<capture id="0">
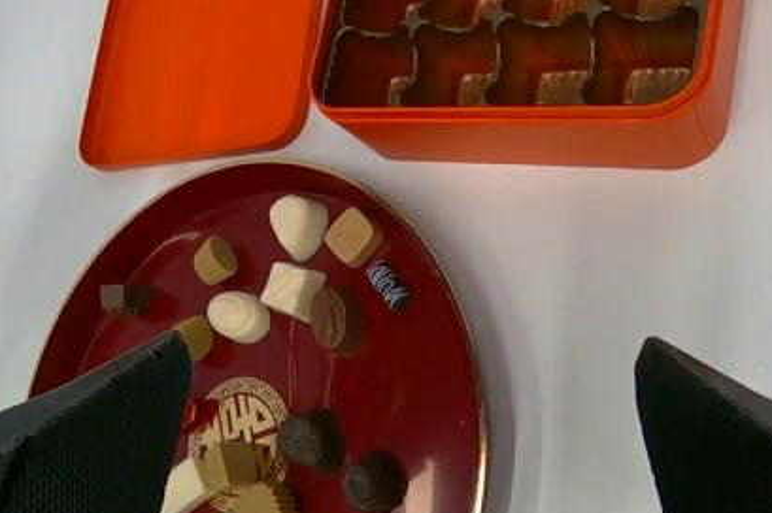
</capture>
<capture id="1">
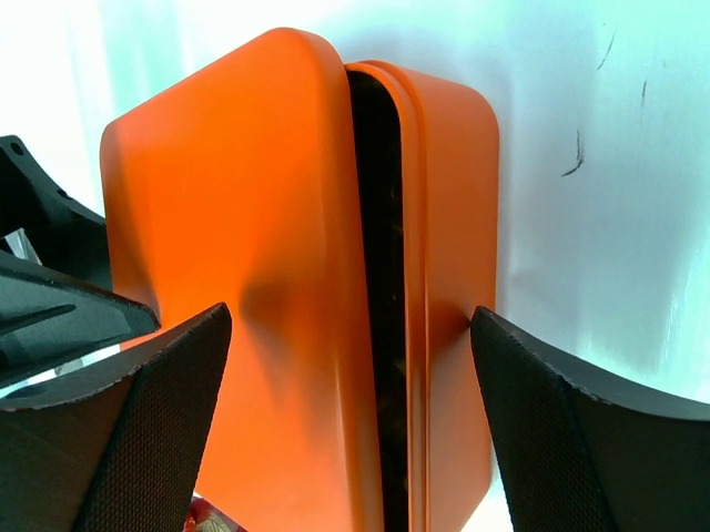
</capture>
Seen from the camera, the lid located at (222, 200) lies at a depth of 15.0cm.
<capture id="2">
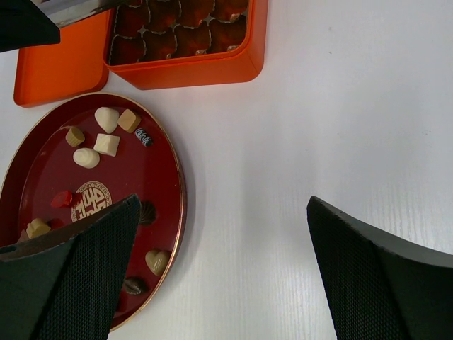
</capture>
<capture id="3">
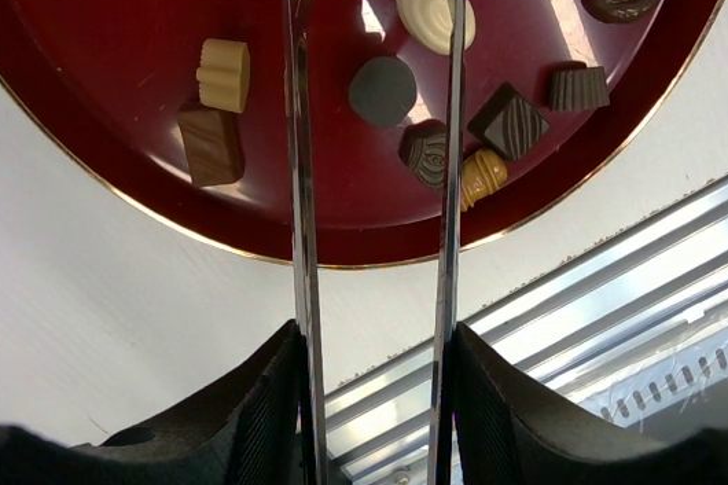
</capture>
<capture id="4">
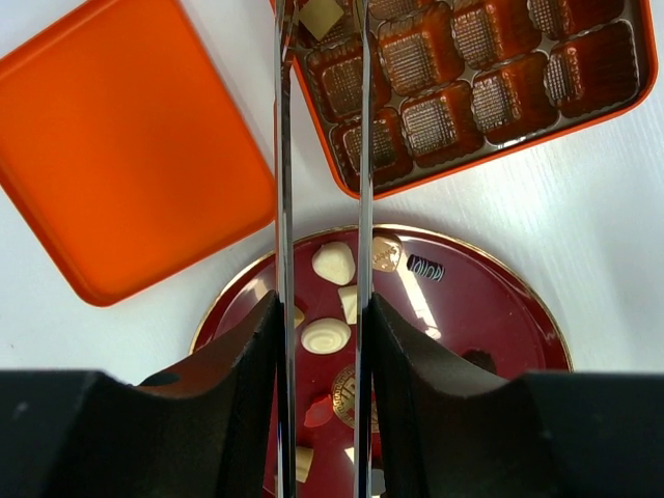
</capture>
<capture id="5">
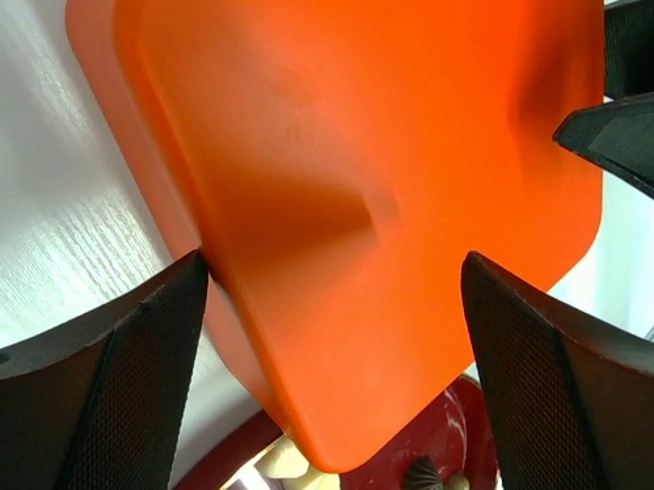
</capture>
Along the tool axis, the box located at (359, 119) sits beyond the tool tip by 2.9cm.
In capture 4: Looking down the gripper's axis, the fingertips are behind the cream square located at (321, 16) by 19.1cm.
